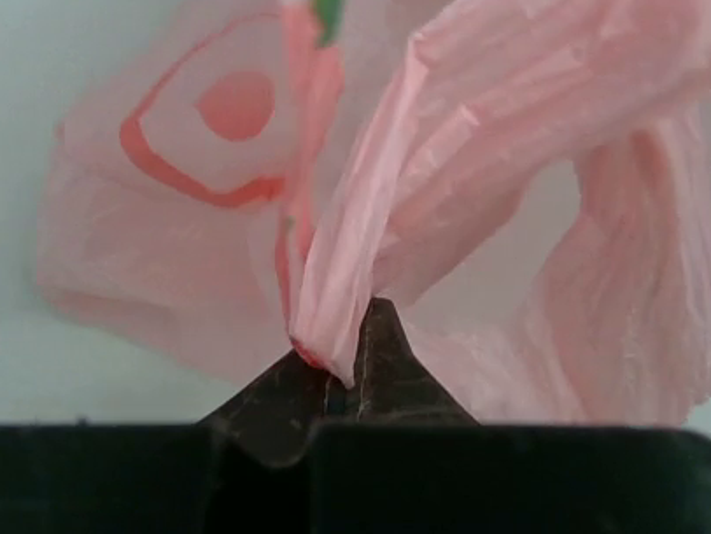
Prompt: what depth is the spot at pixel (153, 345) at
(in cm)
Response: 38

Prompt: Between the spot at pixel (629, 81) and the spot at pixel (35, 109), which is further from where the shot was taken?
Response: spot at pixel (35, 109)

Prompt: Ranking the spot at pixel (375, 310) and the spot at pixel (32, 419) by distance from the camera, which comes out farther?
Response: spot at pixel (32, 419)

Prompt: Find the distance between the spot at pixel (20, 247) and the camera. (in cm)
Response: 37

